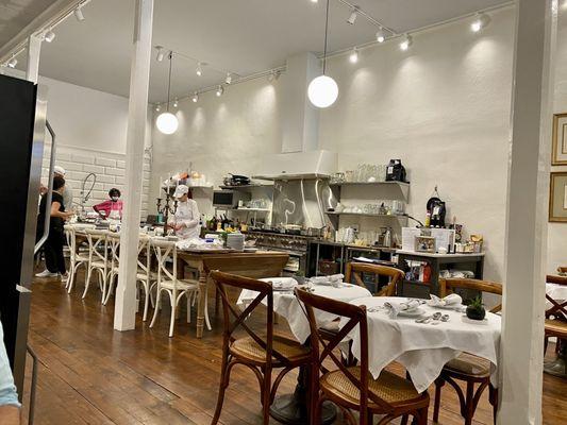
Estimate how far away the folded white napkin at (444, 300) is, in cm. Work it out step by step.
Edge pixels: (427, 301), (462, 300)
Physical size ≈ 21.2 cm
Size in the image = sqrt((462 - 427)^2 + (301 - 300)^2) = 35 px
Focal length ≈ 430 px
Depth = focal length * physical size / size in the image = 430 * 21.2 / 35 = 260.5 cm
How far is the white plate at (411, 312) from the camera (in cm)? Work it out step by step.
Edge pixels: (397, 315), (424, 312)
Physical size ≈ 14.5 cm
Size in the image = sqrt((424 - 397)^2 + (315 - 312)^2) = 27 px
Depth = focal length * physical size / size in the image = 430 * 14.5 / 27 = 230.9 cm
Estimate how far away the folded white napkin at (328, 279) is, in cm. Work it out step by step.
Edge pixels: (309, 281), (344, 277)
Physical size ≈ 26.3 cm
Size in the image = sqrt((344 - 309)^2 + (281 - 277)^2) = 35 px
Depth = focal length * physical size / size in the image = 430 * 26.3 / 35 = 323.1 cm
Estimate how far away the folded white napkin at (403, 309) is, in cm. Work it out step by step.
Edge pixels: (386, 311), (421, 308)
Physical size ≈ 19.1 cm
Size in the image = sqrt((421 - 386)^2 + (311 - 308)^2) = 35 px
Depth = focal length * physical size / size in the image = 430 * 19.1 / 35 = 234.7 cm
